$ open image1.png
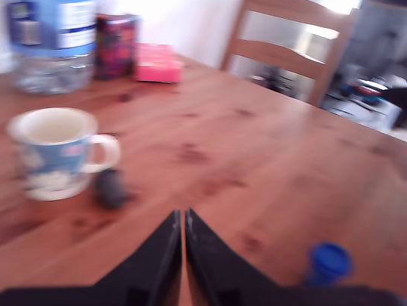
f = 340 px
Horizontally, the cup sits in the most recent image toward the left.
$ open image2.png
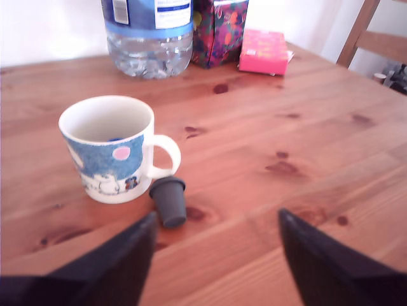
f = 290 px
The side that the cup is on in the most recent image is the left.
